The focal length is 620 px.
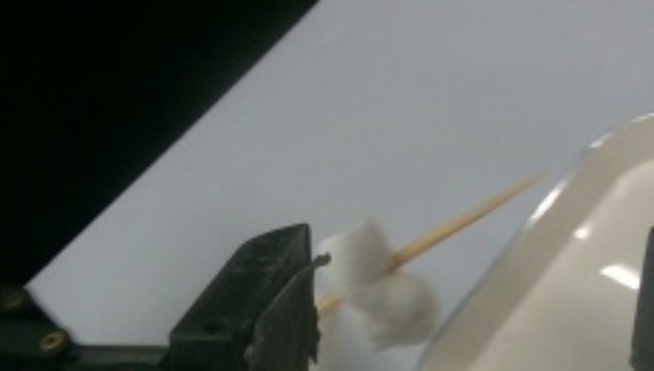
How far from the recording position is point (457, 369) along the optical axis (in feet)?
0.691

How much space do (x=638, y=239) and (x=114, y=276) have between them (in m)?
0.313

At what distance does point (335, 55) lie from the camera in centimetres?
42.3

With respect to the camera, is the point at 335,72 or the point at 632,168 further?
the point at 335,72

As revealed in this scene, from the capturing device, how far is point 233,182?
0.392 metres

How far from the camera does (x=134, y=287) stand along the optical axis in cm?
38.0

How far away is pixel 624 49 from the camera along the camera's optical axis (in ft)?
0.897

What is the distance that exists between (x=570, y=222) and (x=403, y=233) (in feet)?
0.268

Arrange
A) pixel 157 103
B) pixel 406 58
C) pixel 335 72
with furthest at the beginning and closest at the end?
pixel 157 103
pixel 335 72
pixel 406 58

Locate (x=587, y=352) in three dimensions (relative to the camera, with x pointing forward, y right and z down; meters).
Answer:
(0.192, 0.087, 0.056)

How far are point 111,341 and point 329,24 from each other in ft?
0.842

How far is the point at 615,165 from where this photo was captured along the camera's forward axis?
0.226m

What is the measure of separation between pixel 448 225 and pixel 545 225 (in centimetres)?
5.5

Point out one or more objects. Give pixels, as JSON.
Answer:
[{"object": "marshmallows", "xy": [380, 287]}]

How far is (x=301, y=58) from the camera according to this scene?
1.466 feet

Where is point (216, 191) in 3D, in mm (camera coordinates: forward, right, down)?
(397, -67, 4)

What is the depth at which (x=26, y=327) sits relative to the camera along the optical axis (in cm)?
18.4

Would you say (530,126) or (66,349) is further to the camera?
(530,126)
